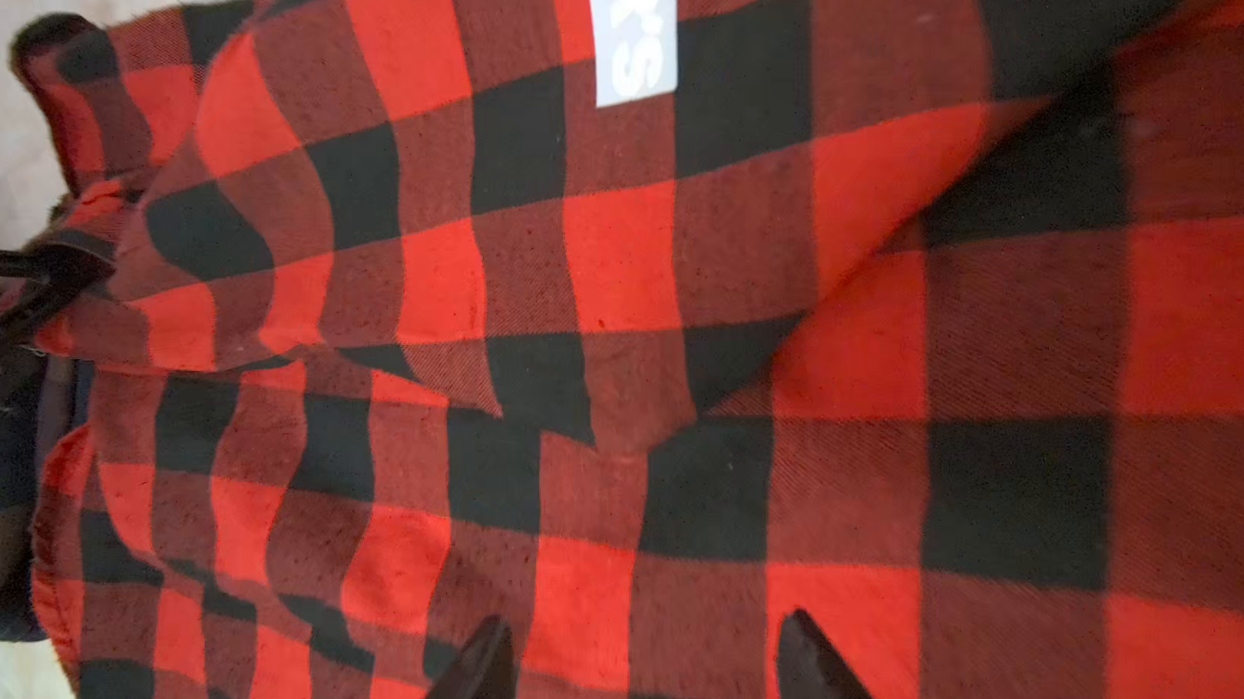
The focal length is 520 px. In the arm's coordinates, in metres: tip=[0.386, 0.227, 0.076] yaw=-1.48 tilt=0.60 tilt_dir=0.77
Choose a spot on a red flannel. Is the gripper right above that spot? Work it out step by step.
Red flannel: pixel (708, 285)
Where the gripper would land: (716, 536)
Gap right in the picture ≈ 0.000 m
Gap up in the picture ≈ 0.066 m
Picture right, in the arm's axes = (cos(yaw), sin(yaw)) = (cos(-1.48), sin(-1.48)) = (0.091, -0.996)
Picture up, in the arm's axes = (-sin(yaw), cos(yaw)) = (0.996, 0.091)
Move = gap right · picture right + gap up · picture up = 0.000 · (0.091, -0.996) + 0.066 · (0.996, 0.091) = (0.066, 0.006) m
New position = tip + move = (0.386, 0.227) + (0.066, 0.006) = (0.452, 0.233) m
Distance to move = √(0.066² + 0.006²) = 0.066 m
Lined up (within 0.02 m)? 0.066 ≥ 0.02, so no
